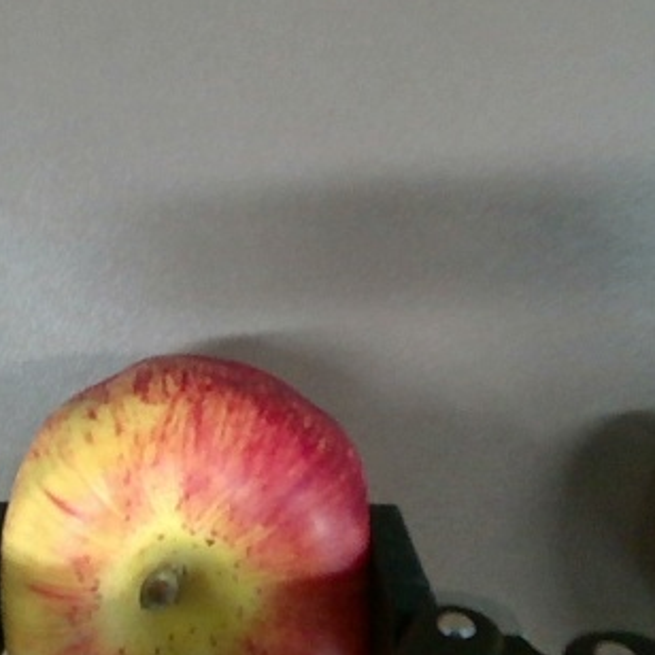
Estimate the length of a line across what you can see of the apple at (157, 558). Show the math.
Physical size ~ 6.1 cm
Edges: (1, 558), (366, 558)
Size in pixels = 366 - 1 = 365 px
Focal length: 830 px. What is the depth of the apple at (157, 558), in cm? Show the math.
Depth = focal length * physical size / size in pixels = 830 * 6.1 / 365 = 13.9 cm
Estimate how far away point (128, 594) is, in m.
0.133
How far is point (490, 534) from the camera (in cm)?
19.9
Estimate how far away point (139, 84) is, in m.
0.206
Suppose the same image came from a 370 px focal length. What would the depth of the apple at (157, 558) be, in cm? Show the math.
Depth = focal length * physical size / size in pixels = 370 * 6.1 / 365 = 6.2 cm
